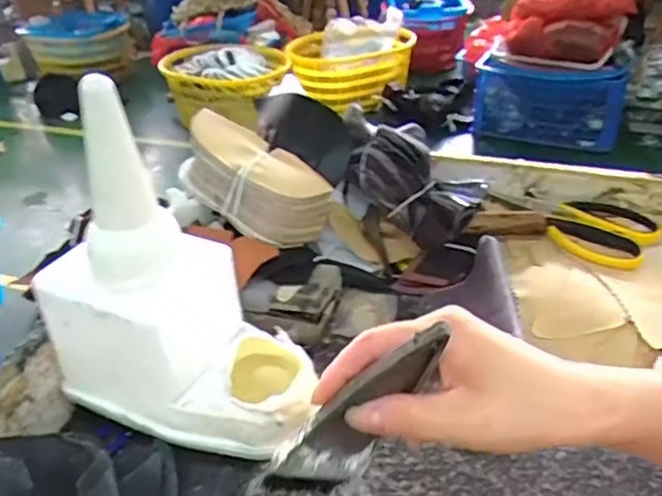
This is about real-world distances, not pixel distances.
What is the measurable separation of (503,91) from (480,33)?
232 mm

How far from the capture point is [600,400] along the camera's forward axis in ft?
0.96

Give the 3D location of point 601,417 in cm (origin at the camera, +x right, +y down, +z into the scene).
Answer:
(12.8, 8.0, 29.0)

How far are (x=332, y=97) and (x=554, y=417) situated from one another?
2.22 m

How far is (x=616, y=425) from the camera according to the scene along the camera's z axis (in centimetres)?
29.2

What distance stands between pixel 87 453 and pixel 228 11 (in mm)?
1899

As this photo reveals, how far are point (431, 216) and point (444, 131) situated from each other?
5.966 feet

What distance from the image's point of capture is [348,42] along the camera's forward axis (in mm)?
2274

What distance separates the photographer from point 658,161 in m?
2.29

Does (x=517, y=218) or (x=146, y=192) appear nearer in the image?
(x=146, y=192)

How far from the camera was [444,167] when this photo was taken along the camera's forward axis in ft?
2.31

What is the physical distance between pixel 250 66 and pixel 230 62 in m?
0.07

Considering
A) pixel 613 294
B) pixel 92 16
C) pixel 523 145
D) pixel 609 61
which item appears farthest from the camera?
pixel 92 16

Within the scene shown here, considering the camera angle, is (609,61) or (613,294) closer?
(613,294)

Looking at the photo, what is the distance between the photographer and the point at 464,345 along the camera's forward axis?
28.8cm

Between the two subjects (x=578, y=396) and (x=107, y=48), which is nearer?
(x=578, y=396)

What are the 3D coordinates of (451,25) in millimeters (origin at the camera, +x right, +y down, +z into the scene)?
(463, -857, 2370)

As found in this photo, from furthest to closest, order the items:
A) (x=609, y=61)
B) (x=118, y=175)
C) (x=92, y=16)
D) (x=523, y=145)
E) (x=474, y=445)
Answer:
(x=92, y=16)
(x=523, y=145)
(x=609, y=61)
(x=118, y=175)
(x=474, y=445)

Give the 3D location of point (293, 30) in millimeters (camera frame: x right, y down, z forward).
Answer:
(-140, -806, 2281)

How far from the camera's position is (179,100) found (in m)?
2.26

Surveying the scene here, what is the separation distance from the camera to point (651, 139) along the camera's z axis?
2184mm

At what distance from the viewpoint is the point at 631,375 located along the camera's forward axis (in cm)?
31.5

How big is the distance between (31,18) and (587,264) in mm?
2405
